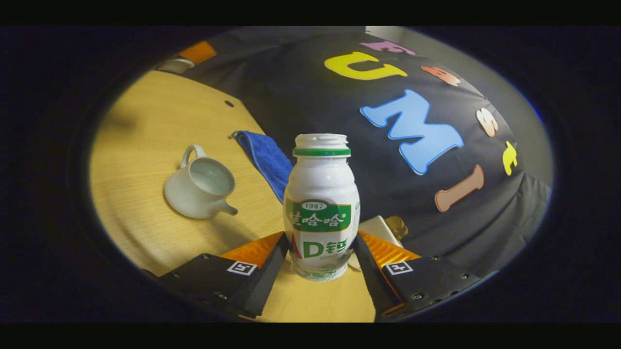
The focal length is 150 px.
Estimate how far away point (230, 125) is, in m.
0.334
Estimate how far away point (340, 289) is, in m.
0.267
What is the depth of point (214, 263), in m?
0.062
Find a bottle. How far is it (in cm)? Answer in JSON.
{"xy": [322, 199], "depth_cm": 9.5}
